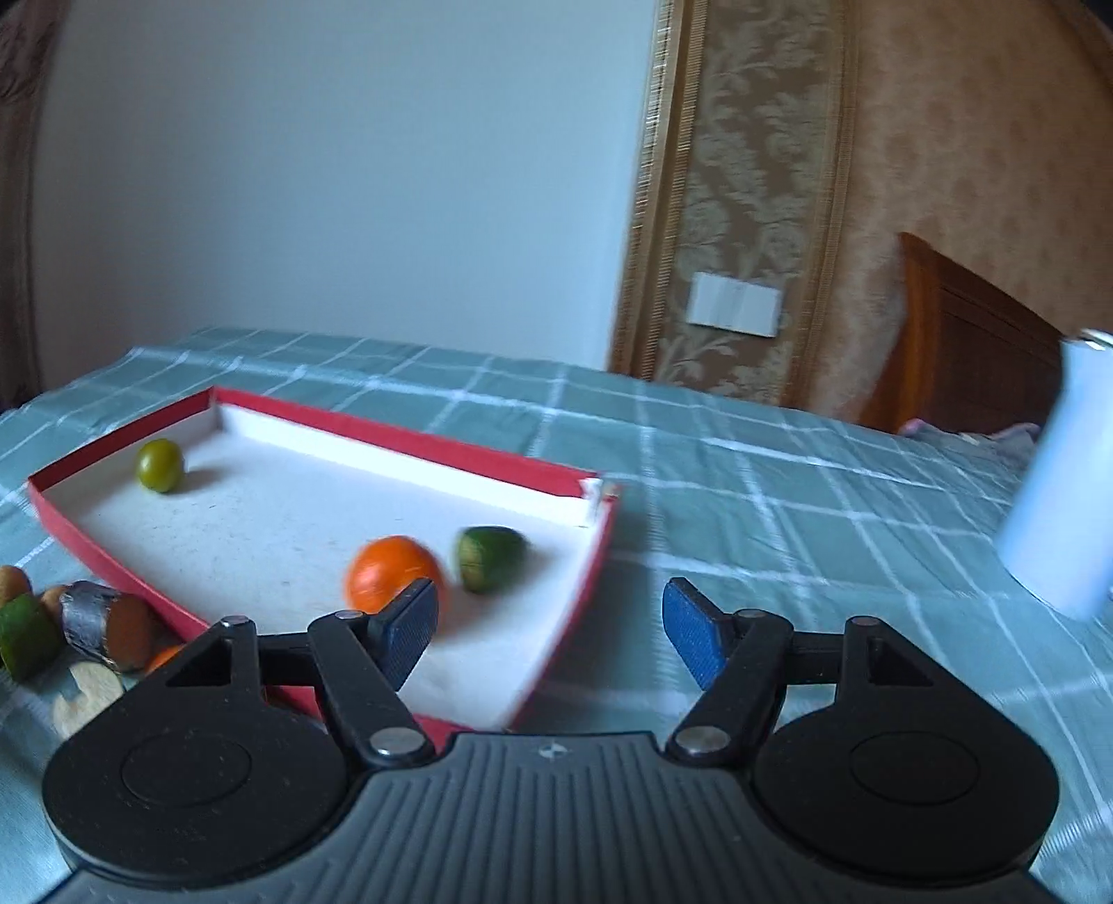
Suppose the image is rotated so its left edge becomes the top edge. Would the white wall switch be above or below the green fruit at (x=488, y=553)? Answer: below
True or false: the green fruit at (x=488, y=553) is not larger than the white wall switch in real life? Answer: true
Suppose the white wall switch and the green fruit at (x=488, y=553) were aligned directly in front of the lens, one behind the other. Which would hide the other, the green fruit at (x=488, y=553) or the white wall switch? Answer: the green fruit
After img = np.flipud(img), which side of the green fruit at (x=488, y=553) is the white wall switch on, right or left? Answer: right
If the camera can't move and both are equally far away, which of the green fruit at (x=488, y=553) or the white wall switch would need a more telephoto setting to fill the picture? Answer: the green fruit
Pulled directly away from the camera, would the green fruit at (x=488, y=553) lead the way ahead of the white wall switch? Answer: no
